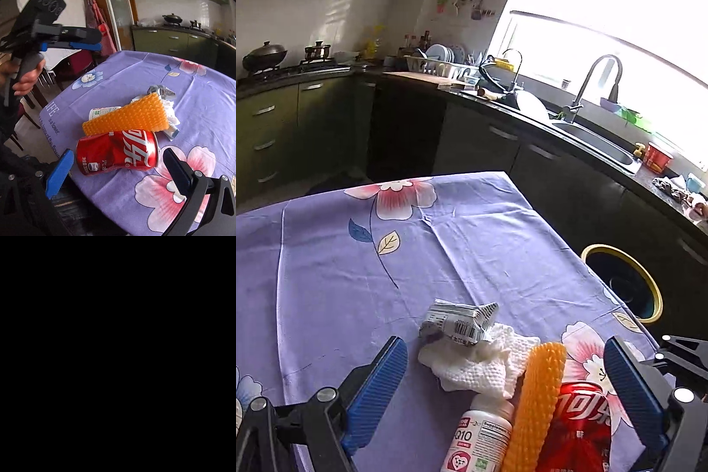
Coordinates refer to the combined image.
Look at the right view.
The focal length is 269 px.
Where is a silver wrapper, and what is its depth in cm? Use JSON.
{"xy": [459, 324], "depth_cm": 25.2}
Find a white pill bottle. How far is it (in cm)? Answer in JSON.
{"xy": [479, 442], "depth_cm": 17.9}
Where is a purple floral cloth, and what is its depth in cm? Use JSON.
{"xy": [311, 267], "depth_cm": 28.1}
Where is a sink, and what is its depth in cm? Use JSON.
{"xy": [594, 132], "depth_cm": 113.7}
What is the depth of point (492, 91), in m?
1.080
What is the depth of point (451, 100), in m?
0.952
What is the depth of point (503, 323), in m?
0.325
